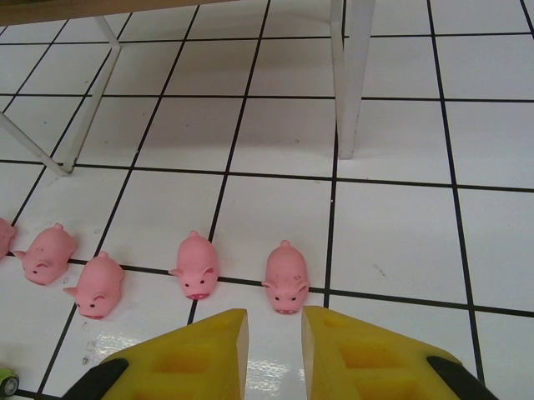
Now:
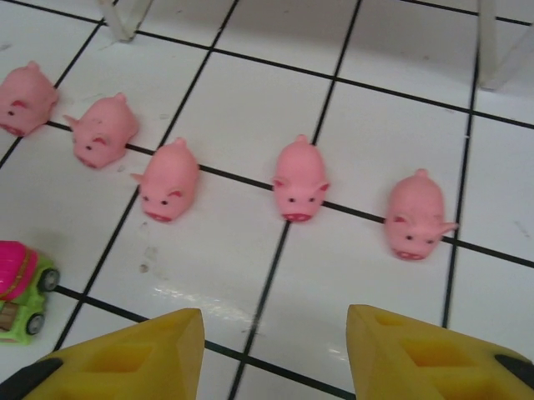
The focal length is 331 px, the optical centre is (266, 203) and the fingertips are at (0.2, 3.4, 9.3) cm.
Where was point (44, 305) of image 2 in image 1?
out of view
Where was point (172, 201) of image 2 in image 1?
[98, 303]
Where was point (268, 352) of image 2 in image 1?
out of view
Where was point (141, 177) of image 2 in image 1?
[74, 289]
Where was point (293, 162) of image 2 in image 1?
[186, 255]
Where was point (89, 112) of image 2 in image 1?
[34, 244]
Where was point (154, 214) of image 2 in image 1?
[88, 315]
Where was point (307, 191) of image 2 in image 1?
[197, 276]
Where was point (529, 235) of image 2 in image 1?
[384, 274]
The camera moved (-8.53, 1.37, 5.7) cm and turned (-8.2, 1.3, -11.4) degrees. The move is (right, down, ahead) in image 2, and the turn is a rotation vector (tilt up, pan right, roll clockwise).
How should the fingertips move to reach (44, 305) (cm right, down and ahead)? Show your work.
Match in image 1: out of view, so can't triangulate
Depth by eye ≈ 18.9 cm
Right of the camera ≈ -12.9 cm
Down from the camera ≈ 5.9 cm
Offset = (right, down, depth) - fingertips = (-12.9, 5.9, 18.9) - (0.2, 3.4, 9.3) = (-13.1, 2.5, 9.6) cm
Between the fingers? no
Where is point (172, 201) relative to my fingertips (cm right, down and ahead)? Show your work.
Match in image 1: (98, 303)
Lens distortion: small
Without the rotation = (98, 303) rotated by (8.2, -1.3, 11.4) degrees = (81, 219)
Shift in x = 81 - 172 = -91 px
Pixels from centre = 81 - 266 = -185 px
Depth = (focal length × move right - pixels from centre × move ahead) / shift = (331 × (-8.53) - (-185) × 5.7) / (-91) = (-2823.43 - (-1054.5)) / (-91) = -1768.93 / (-91) = 19.4 cm
Right of the camera = (x - centre x) × depth / focal length = (172 - 266) × 19.4 / 331 = -5.5 cm
Down from the camera = (y - centre y) × depth / focal length = (201 - 203) × 19.4 / 331 = -0.1 cm
Offset = (right, down, depth) - fingertips = (-5.5, -0.1, 19.4) - (0.2, 3.4, 9.3) = (-5.7, -3.5, 10.1) cm
Between the fingers? no
